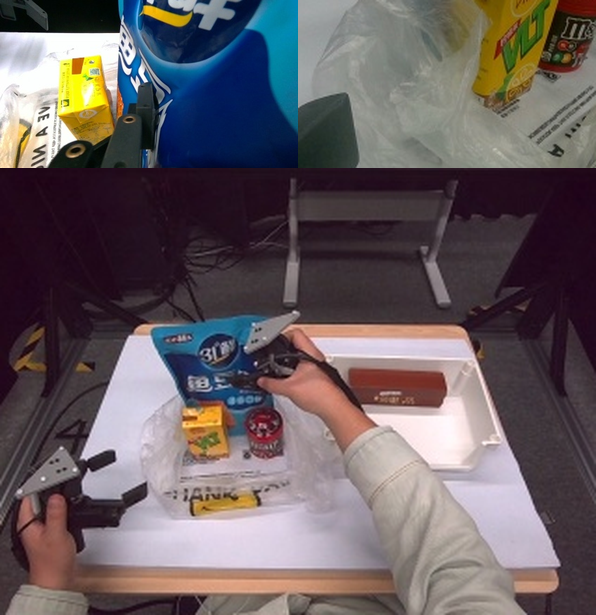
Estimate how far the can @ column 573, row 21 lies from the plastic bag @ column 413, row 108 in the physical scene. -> Estimated: 17.6 cm.
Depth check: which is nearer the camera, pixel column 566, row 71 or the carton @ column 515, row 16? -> The carton @ column 515, row 16 is the nearer one.
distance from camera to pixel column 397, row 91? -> That's 14.0 cm.
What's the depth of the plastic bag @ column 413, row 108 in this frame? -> The camera is 13.8 cm from the plastic bag @ column 413, row 108.
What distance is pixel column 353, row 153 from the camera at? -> That's 8.5 cm.
